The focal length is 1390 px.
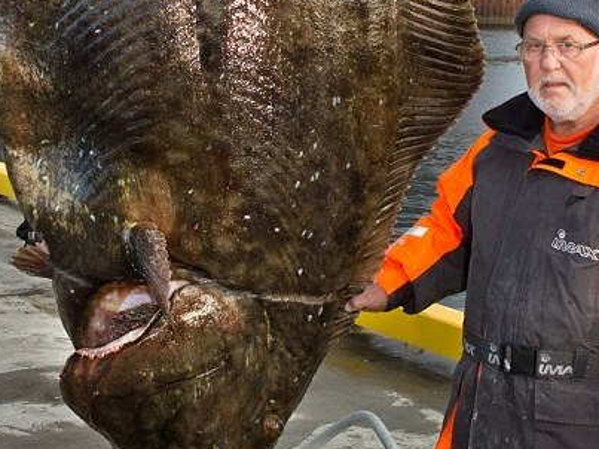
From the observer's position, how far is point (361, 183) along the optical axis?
2.50 m

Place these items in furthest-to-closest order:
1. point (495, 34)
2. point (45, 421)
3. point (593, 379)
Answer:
point (495, 34), point (45, 421), point (593, 379)

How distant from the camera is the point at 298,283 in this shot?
2504 mm

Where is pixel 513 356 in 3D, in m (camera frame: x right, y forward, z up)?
(0.49, 3.16, -0.30)

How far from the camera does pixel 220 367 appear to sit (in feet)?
7.99

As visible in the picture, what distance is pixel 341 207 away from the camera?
2501 millimetres

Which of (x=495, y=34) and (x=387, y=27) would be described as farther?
(x=495, y=34)

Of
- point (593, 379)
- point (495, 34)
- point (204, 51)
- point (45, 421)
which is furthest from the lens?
point (495, 34)

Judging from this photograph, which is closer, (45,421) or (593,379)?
(593,379)

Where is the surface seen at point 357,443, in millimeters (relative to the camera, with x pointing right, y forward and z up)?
(230, 5499, -869)

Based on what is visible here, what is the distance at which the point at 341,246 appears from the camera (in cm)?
255

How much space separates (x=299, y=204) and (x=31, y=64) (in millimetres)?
517

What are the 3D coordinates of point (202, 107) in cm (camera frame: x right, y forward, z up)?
(-16, 232, 19)

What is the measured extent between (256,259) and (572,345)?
981 mm

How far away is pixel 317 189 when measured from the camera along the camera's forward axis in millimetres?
2446

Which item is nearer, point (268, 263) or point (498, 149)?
point (268, 263)

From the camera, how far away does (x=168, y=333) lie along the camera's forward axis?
2.38m

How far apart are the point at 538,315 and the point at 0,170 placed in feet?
25.5

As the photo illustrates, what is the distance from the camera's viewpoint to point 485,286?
129 inches

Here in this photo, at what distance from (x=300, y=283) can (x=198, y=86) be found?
1.39ft

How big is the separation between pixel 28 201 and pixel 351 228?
581 millimetres

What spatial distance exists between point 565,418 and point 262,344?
95cm

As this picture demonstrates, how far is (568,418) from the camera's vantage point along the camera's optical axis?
10.2ft
